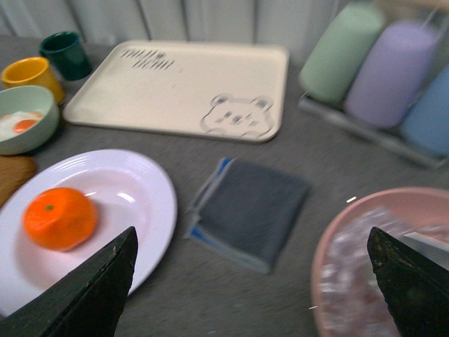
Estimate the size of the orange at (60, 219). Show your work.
True span ≈ 7.1 cm
Opposite edges: (37, 196), (82, 241)
Span in the image = sqrt((82 - 37)^2 + (241 - 196)^2) = 64 px
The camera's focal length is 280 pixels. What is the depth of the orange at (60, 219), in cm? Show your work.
Distance = focal length * true span / span in the image = 280 * 7.1 / 64 = 31.1 cm
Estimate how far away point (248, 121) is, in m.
0.46
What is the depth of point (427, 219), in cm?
26.0
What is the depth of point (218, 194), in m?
0.35
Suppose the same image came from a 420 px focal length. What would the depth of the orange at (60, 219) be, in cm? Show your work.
Distance = focal length * true span / span in the image = 420 * 7.1 / 64 = 46.6 cm
